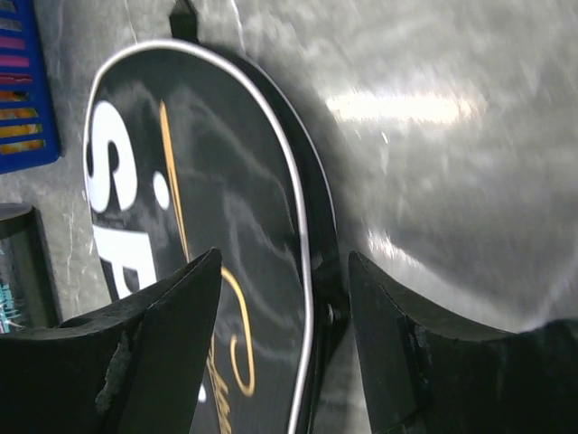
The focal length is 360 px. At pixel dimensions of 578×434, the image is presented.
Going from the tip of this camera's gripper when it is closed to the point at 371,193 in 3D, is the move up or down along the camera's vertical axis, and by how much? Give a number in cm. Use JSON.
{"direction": "up", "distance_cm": 2.8}

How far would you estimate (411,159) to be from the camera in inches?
5.70

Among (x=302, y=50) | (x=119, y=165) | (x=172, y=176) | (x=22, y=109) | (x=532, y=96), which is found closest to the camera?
(x=532, y=96)

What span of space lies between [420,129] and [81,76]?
0.29m

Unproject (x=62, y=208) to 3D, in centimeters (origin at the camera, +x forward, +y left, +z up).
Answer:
(39.6, 26.3, 0.8)

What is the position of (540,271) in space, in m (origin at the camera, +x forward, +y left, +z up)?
(0.126, -0.088, -0.020)

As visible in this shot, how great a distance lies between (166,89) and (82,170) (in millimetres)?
207

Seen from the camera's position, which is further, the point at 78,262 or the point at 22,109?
the point at 78,262

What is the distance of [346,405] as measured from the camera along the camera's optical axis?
0.20 metres

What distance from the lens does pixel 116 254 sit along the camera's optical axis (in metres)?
0.27

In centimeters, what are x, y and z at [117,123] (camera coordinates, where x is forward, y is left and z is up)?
(22.3, 11.3, 5.8)

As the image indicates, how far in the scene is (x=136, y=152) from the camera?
0.22m

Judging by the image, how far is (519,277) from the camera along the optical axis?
0.13 metres

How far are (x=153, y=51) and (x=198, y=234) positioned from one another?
0.10 meters

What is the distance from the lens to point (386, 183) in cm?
15.4

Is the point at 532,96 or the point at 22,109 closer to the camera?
the point at 532,96

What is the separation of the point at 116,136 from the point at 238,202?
4.51 inches

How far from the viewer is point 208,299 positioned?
127 mm

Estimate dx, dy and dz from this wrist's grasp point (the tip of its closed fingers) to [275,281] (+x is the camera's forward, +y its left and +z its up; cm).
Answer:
(1.5, 0.4, -1.2)

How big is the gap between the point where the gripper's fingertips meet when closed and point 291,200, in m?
0.03

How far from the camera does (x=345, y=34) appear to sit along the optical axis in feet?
0.49

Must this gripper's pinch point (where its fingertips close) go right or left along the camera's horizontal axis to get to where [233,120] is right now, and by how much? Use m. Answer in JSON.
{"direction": "left", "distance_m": 0.023}

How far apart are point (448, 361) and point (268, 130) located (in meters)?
0.12

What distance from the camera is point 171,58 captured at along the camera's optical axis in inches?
7.00

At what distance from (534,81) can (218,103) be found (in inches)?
4.96

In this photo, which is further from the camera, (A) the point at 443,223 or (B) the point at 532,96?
(A) the point at 443,223

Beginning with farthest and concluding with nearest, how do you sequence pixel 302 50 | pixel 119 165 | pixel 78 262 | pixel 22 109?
1. pixel 78 262
2. pixel 22 109
3. pixel 119 165
4. pixel 302 50
